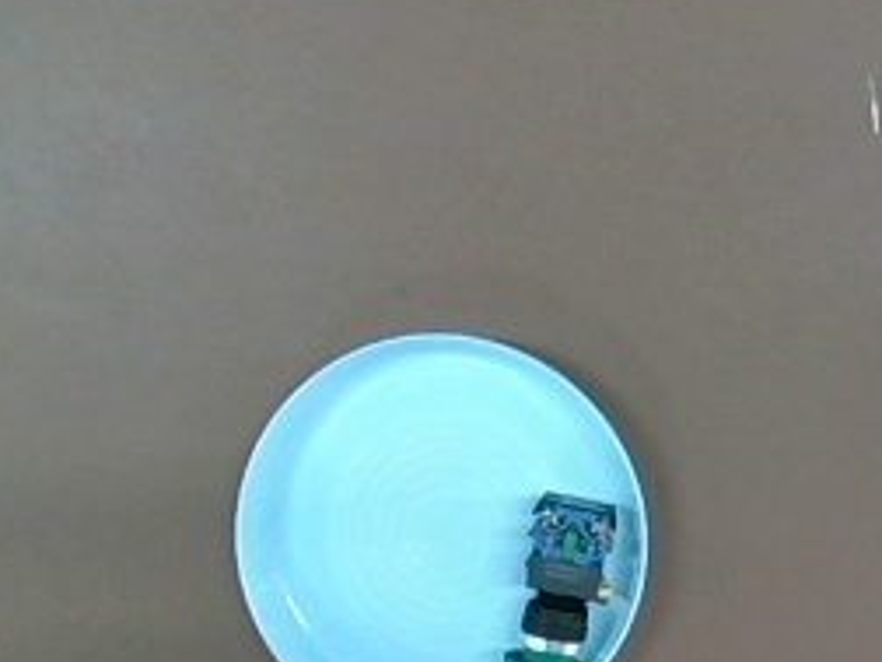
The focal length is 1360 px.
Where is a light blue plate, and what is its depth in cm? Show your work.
Location: (390, 520)
Edge pixels: (236, 539), (649, 539)
Span in the image = 649 - 236 = 413 px
Real span ≈ 18.4 cm
Distance = focal length · real span / span in the image = 1360 · 18.4 / 413 = 60.6 cm
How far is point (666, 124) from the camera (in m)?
0.594
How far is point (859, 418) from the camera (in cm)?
59.8
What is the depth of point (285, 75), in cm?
60.3
